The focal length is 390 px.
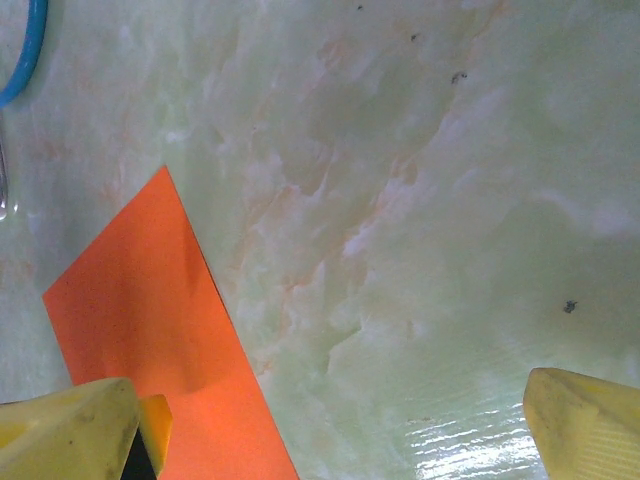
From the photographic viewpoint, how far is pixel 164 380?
0.729 ft

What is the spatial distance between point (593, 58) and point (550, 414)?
86 mm

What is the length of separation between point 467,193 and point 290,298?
0.267ft

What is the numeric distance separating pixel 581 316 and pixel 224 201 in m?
0.139

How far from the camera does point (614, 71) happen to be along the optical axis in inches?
3.69

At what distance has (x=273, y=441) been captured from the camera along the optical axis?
7.05 inches

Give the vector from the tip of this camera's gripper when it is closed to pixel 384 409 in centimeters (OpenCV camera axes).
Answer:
(2.1, 2.6, 5.0)

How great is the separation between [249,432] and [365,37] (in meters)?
0.178

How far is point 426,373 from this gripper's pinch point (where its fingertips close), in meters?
0.052

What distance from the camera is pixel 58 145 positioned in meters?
0.253

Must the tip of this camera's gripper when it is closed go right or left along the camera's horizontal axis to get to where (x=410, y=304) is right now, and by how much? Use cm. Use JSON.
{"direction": "right", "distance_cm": 2.8}

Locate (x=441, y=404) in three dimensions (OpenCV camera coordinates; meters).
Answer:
(0.040, 0.055, 0.131)

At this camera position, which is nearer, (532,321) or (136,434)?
(532,321)

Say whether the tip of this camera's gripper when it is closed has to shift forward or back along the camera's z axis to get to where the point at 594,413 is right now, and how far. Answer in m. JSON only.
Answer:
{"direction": "back", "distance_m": 0.022}

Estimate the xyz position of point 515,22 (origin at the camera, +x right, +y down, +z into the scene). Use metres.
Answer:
(0.052, -0.059, 0.103)

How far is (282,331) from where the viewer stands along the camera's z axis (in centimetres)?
16.6

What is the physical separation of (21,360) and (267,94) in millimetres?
359

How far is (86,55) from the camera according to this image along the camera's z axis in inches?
8.66

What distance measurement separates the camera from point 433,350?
0.130 m

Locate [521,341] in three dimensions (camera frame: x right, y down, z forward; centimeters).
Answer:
(5.9, 3.0, 11.4)

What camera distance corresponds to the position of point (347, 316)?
5.77 inches

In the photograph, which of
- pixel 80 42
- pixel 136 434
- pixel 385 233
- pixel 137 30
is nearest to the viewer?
pixel 385 233

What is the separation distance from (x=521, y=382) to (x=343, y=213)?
0.078m

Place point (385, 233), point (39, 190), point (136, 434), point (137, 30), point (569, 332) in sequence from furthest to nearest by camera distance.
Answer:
point (39, 190) → point (137, 30) → point (136, 434) → point (385, 233) → point (569, 332)

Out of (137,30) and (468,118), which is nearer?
(468,118)

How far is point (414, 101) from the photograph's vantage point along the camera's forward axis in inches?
4.79

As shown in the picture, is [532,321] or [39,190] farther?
[39,190]
